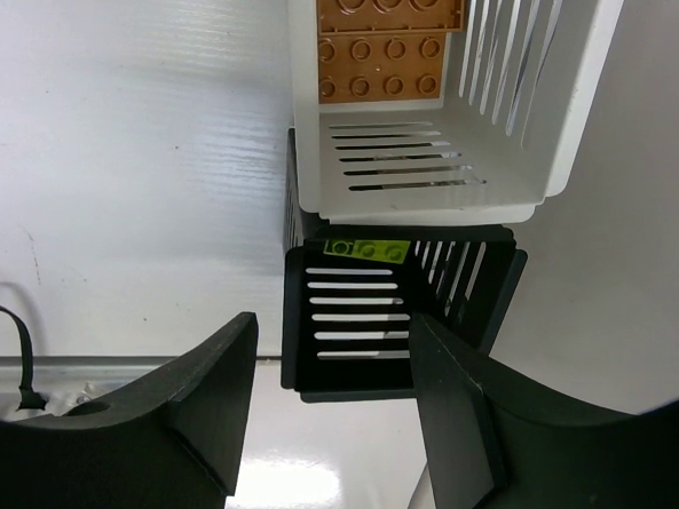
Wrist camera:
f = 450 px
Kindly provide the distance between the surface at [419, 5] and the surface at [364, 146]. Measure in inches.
2.6 inches
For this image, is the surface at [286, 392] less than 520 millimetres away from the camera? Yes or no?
yes
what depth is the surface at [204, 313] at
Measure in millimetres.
290 millimetres
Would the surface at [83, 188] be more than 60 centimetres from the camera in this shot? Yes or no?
no
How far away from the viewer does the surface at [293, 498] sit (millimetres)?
421 millimetres
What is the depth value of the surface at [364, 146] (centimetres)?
19.2 centimetres
